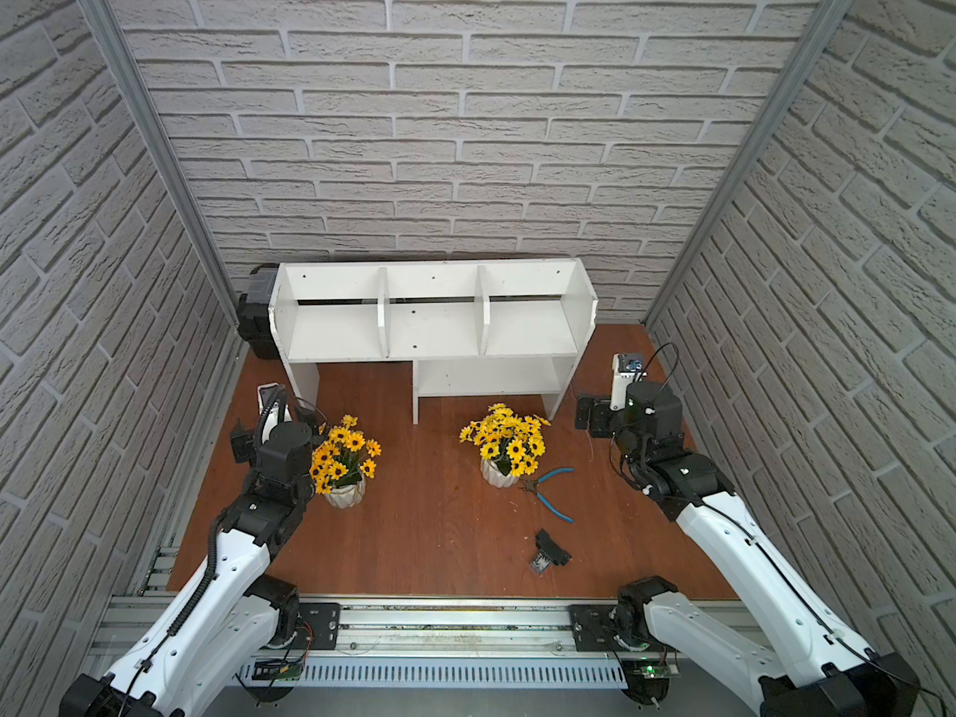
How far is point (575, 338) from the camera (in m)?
0.860
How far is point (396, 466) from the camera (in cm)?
95.4
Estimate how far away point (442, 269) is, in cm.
83.2
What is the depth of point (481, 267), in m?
0.839
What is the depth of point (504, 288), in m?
0.873
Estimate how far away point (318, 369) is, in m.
1.082
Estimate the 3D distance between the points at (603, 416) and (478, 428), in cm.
23.9
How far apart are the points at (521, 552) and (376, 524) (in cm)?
29.1
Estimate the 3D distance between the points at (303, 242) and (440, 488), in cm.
68.9
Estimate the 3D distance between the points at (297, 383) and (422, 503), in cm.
35.7
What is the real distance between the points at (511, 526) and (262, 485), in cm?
51.1
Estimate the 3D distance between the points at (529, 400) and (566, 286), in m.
0.310
